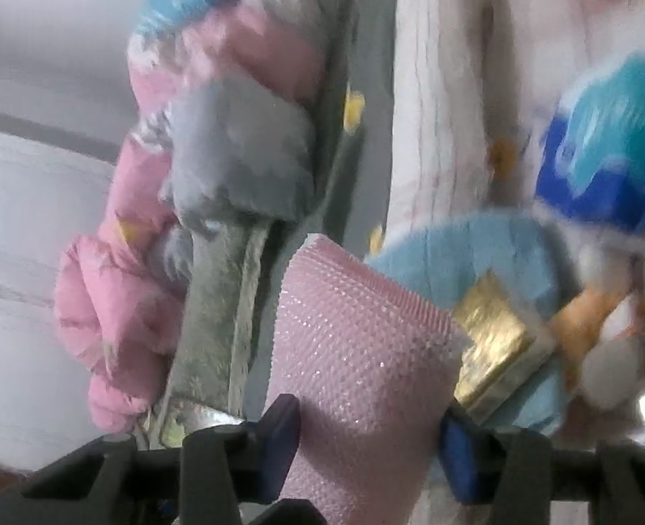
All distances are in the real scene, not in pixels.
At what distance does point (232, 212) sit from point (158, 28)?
2.858ft

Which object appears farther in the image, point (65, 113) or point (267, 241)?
point (65, 113)

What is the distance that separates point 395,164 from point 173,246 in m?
0.800

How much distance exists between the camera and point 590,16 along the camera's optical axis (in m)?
0.309

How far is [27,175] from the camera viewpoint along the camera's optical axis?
2449 mm

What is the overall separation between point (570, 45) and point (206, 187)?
41.2cm

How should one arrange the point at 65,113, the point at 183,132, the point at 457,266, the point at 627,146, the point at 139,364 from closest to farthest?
the point at 627,146 → the point at 457,266 → the point at 183,132 → the point at 139,364 → the point at 65,113

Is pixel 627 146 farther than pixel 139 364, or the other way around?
pixel 139 364

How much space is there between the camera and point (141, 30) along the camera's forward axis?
1238 mm

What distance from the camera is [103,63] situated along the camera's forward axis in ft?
9.742

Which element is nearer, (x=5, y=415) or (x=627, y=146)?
(x=627, y=146)

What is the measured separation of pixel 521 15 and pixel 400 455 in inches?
15.65

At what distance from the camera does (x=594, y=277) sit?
0.207 m

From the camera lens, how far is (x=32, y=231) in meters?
2.405

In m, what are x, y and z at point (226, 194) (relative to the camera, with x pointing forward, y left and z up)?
(0.577, 0.113, 0.079)

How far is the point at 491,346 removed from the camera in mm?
232

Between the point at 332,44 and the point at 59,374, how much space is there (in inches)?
89.99

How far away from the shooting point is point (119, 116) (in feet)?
10.956

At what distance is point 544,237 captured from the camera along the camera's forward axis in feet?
0.955

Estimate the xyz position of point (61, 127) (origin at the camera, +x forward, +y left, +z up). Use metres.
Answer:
(3.121, 1.845, 0.958)

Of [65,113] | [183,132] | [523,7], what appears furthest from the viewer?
[65,113]

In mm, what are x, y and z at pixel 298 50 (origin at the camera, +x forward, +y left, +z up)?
(681, 38, 306)

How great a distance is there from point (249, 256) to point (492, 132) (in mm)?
376
